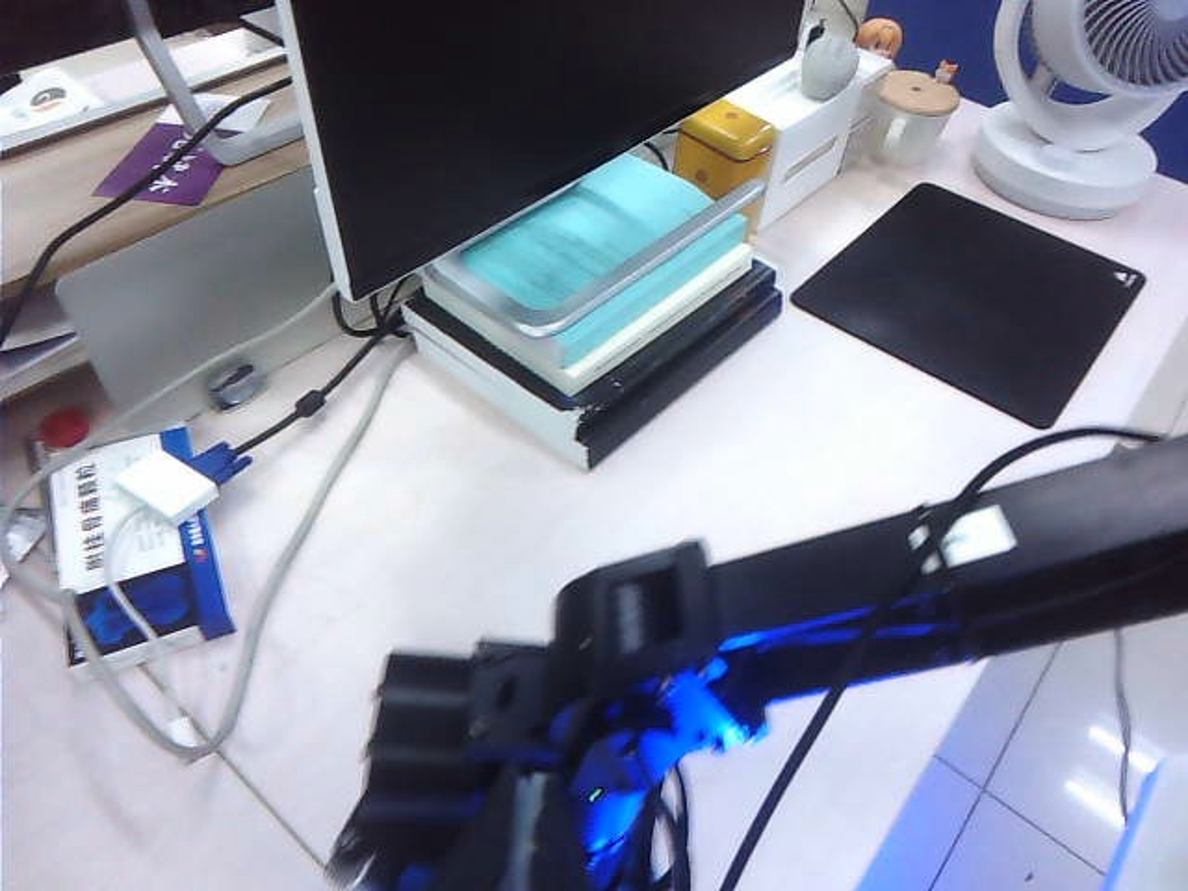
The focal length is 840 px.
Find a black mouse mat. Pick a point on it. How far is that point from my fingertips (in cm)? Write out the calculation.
Where the fingertips would meet: at (527, 785), depth ≈ 9.5 cm
Black mouse mat: at (975, 286), depth ≈ 88.8 cm
Forward = object depth - fingertip depth = 88.8 - 9.5 = 79.3 cm
Right of the fingertips ≈ 39.3 cm
Down from the fingertips ≈ -20.7 cm
Straight-line distance = sqrt(forward^2 + right^2 + down^2) = sqrt(79.3^2 + 39.3^2 + (-20.7)^2) = 90.9 cm
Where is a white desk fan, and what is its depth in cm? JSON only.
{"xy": [1086, 84], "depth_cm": 83.3}
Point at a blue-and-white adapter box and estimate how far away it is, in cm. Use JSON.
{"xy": [130, 546], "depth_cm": 58.5}
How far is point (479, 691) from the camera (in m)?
0.320
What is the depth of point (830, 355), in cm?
80.7
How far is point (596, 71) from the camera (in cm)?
59.2
